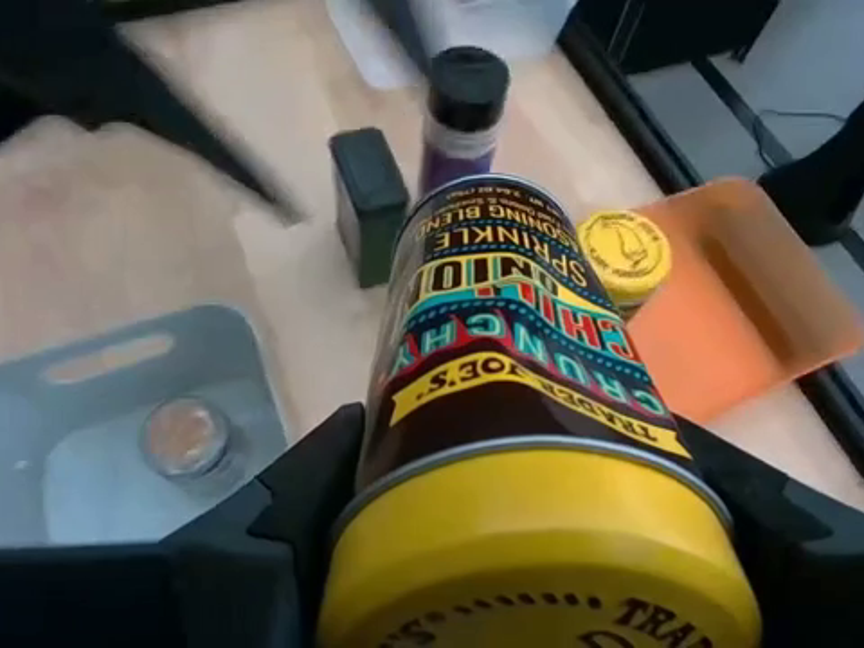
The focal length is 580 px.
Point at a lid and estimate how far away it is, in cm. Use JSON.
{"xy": [623, 242], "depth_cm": 27.6}
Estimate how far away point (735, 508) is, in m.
0.069
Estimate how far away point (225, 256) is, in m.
0.375
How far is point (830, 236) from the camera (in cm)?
150.7
